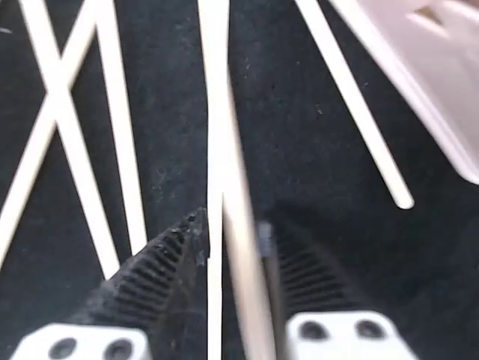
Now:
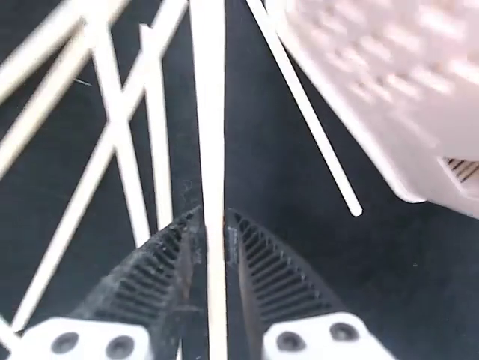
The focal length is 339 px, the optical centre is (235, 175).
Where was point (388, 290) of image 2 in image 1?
[440, 307]
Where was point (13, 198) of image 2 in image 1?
out of view
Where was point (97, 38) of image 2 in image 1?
out of view
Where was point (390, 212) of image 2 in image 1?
[452, 209]
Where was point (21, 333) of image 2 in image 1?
out of view
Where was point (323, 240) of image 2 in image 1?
[359, 246]
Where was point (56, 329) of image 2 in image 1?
on the gripper
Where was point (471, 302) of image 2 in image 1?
out of view
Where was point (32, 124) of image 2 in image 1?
out of view
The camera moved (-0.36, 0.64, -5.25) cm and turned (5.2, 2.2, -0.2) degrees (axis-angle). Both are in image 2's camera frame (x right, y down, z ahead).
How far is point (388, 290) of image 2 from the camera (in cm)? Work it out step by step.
Match in image 1: (440, 307)
Lens distortion: small
Without the rotation = (440, 307) rotated by (-5.2, -2.2, 0.2) degrees = (430, 341)
Parallax in y = 341 − 290 = 51 px
Pixels from centre = 341 − 175 = 166 px
Depth = (focal length × move down − pixels from centre × move ahead) ÷ parallax = (339 × 0.64 − 166 × (-5.25)) ÷ 51 = (216.96 − (-871.5)) ÷ 51 = 1088.46 ÷ 51 = 21.3 cm
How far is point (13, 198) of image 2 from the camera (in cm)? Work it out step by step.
Match in image 1: out of view, so can't triangulate
Estimated depth ≈ 17.5 cm
